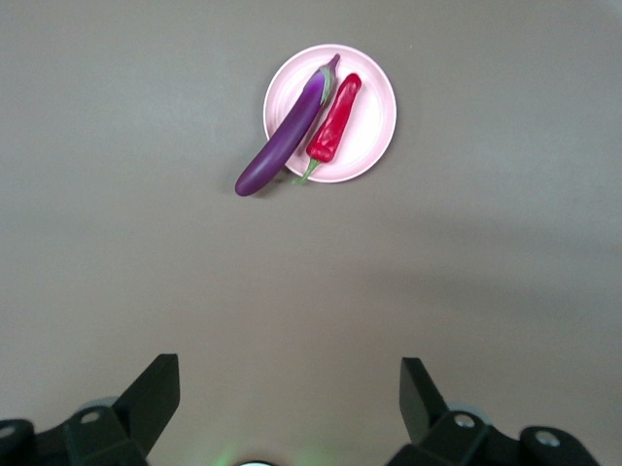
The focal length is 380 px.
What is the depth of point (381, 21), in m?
0.56
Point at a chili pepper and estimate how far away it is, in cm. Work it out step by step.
Pixel: (323, 146)
Endpoints: (306, 179), (358, 75)
Size in pixels = sqrt((358 - 306)**2 + (179 - 75)**2) = 116 px
Real size ~ 16.6 cm
Depth = focal length * real size / size in pixels = 380 * 16.6 / 116 = 54.4 cm
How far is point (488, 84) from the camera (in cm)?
56.6
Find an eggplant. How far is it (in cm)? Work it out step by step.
Pixel: (277, 150)
Endpoints: (243, 196), (336, 67)
Size in pixels = sqrt((336 - 243)**2 + (196 - 67)**2) = 159 px
Real size ~ 23.5 cm
Depth = focal length * real size / size in pixels = 380 * 23.5 / 159 = 56.2 cm
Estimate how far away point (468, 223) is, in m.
0.61
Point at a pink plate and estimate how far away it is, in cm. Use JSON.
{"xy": [370, 128], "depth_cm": 58.0}
